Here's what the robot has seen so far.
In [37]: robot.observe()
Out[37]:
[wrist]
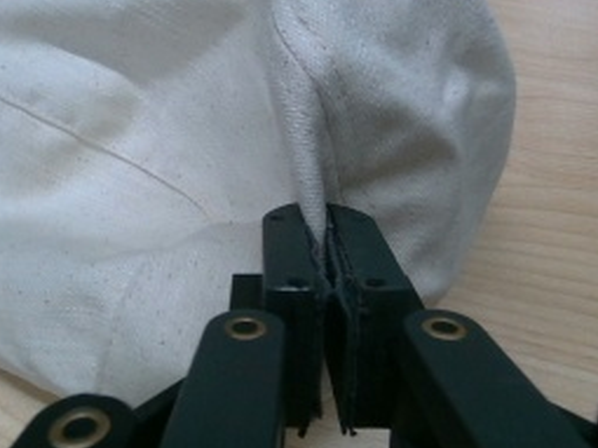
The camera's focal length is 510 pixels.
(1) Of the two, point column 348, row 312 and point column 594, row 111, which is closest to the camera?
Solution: point column 348, row 312
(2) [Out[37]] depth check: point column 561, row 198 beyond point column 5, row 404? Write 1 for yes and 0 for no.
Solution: 1
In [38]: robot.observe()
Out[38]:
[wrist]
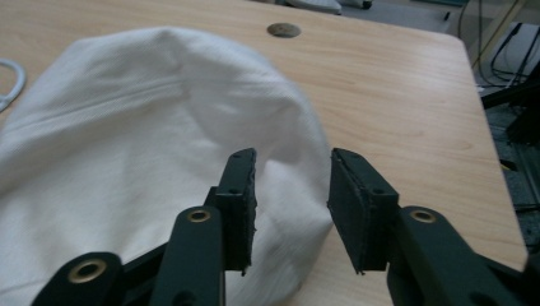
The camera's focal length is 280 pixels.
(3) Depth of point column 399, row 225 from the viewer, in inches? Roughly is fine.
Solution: approximately 3 inches
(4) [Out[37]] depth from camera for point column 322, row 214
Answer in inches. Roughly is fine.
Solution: approximately 4 inches
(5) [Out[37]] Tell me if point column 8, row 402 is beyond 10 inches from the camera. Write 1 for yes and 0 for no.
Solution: 0
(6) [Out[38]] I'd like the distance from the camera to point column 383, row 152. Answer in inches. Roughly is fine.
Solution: approximately 10 inches
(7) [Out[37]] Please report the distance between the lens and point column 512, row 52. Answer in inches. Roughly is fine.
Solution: approximately 10 inches
